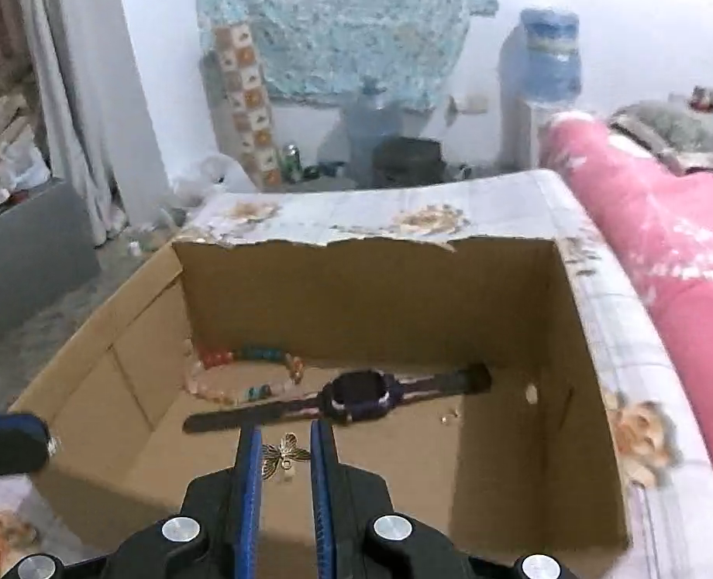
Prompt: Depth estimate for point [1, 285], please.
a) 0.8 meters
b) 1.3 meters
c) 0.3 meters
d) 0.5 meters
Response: b

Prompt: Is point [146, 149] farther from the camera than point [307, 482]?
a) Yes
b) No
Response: a

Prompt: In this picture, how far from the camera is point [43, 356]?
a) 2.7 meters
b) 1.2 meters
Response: b

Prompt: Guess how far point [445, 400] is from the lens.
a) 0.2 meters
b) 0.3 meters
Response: b

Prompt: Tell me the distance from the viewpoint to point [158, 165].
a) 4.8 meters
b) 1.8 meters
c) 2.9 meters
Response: b

